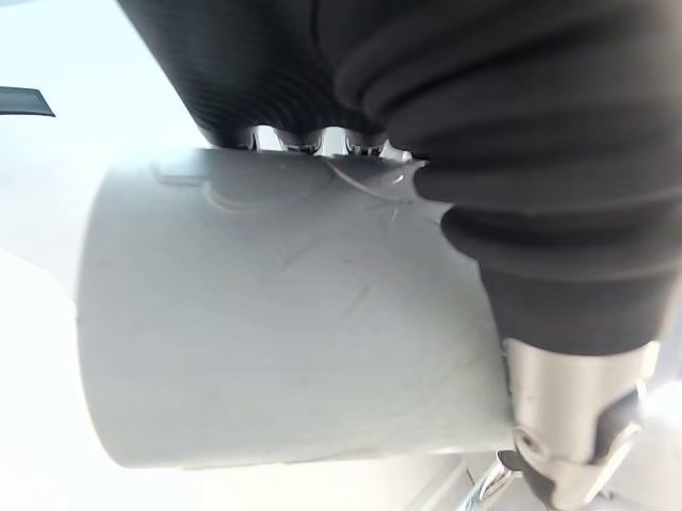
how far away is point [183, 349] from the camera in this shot roughly 7.0 cm
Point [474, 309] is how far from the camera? roughly 7.4 cm
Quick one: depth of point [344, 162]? roughly 8.9 cm
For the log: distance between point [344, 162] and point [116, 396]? roughly 7.7 cm
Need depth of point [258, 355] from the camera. roughly 7.1 cm
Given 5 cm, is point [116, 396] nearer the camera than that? nope
